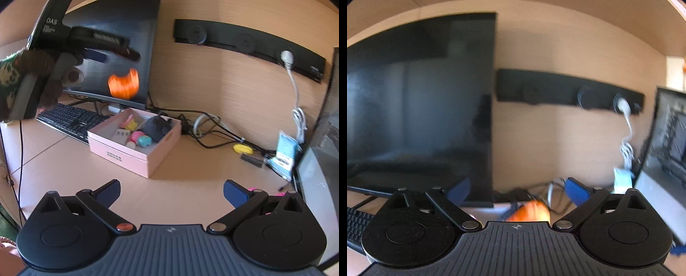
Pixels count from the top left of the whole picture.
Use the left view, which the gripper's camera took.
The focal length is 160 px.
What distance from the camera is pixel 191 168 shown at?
40.3cm

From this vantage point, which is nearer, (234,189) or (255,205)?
(255,205)

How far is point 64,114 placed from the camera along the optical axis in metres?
0.518

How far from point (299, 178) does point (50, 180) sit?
2.147 feet

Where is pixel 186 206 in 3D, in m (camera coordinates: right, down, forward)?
(0.032, 0.123, 0.306)

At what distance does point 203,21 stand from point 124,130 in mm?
424

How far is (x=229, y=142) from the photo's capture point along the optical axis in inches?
19.55

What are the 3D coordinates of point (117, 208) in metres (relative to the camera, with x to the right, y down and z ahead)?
(-0.104, 0.123, 0.284)

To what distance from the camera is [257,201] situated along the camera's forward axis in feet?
0.247

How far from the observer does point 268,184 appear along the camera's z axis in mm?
367

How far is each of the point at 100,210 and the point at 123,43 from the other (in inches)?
8.17

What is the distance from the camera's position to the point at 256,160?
0.426 metres

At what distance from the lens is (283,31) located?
0.273 metres

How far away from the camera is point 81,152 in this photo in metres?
0.407

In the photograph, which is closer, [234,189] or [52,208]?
[52,208]

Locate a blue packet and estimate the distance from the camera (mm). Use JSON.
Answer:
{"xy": [284, 153], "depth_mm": 368}

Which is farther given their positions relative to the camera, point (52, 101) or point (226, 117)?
point (226, 117)

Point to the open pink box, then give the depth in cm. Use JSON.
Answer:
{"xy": [125, 155], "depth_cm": 35.6}

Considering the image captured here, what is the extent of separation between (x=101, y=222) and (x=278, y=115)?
516 millimetres

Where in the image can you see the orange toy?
[123, 84]

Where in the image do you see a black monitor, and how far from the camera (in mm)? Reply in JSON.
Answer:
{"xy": [118, 63], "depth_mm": 455}
